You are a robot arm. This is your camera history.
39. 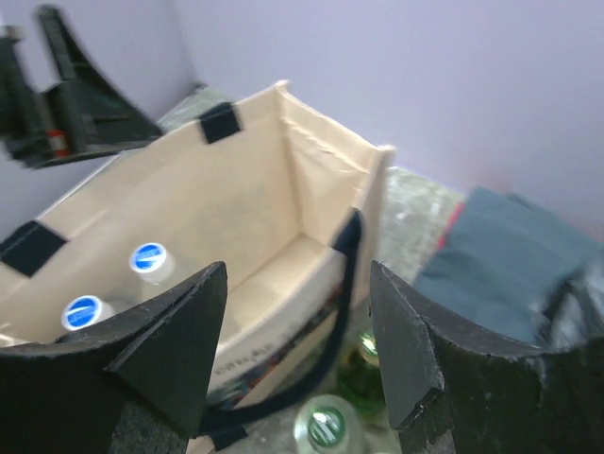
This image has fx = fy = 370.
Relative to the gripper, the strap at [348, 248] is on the right.
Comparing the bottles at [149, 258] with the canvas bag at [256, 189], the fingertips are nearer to the bottles.
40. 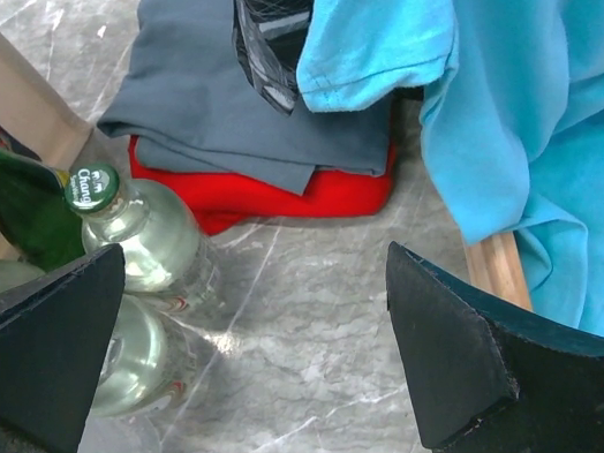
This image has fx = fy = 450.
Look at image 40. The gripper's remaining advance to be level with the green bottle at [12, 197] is 7.7 centimetres.
